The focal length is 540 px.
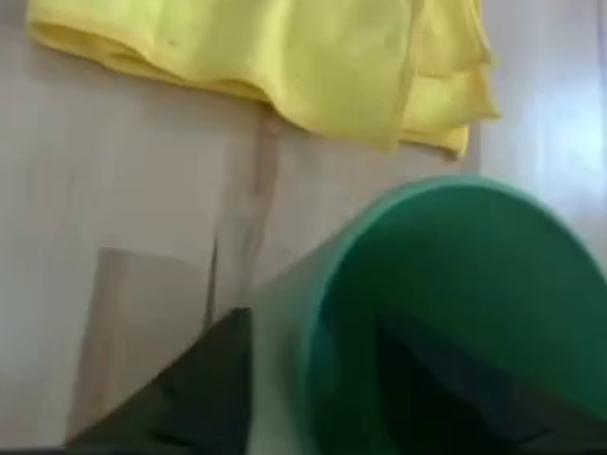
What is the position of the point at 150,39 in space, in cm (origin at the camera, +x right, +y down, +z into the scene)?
(-6.3, -7.7, 21.9)

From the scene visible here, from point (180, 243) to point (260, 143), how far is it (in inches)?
2.31

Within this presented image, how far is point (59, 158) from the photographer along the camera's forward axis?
20.7 centimetres

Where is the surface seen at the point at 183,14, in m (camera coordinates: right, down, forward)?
(-0.052, -0.091, 0.230)

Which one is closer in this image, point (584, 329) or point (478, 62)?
point (584, 329)

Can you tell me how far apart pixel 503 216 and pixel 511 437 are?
77 mm

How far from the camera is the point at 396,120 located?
246 mm

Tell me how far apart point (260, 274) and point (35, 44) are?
13.1 cm

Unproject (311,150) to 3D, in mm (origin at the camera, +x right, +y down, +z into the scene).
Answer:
(3, -36, 251)

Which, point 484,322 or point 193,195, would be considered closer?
point 484,322

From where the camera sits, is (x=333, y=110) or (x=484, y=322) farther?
(x=333, y=110)

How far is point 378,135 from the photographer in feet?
0.803

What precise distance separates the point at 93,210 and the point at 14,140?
4.0cm

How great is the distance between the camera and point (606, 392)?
0.419ft

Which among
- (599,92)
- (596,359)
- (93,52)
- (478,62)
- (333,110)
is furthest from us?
(599,92)

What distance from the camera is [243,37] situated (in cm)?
23.0

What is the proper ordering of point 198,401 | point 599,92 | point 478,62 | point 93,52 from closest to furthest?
point 198,401 → point 93,52 → point 478,62 → point 599,92

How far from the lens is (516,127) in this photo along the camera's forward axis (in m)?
0.305

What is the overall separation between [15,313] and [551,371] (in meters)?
0.174

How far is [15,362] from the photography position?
0.608ft

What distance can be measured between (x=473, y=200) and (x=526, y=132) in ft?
0.669

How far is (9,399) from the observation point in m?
0.182

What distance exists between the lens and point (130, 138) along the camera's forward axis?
0.220 meters
